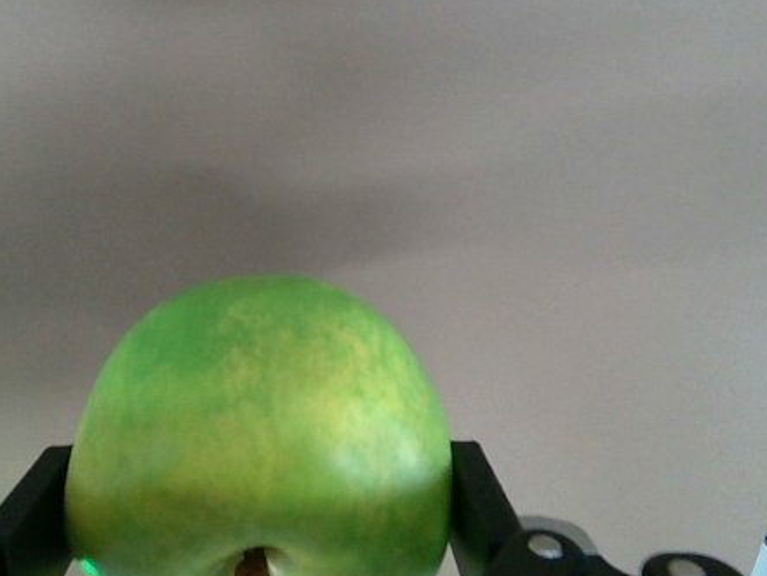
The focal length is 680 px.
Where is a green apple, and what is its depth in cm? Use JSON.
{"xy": [260, 482], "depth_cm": 11.2}
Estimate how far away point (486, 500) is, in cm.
12.3
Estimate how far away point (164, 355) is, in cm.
12.5
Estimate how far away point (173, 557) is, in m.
0.12
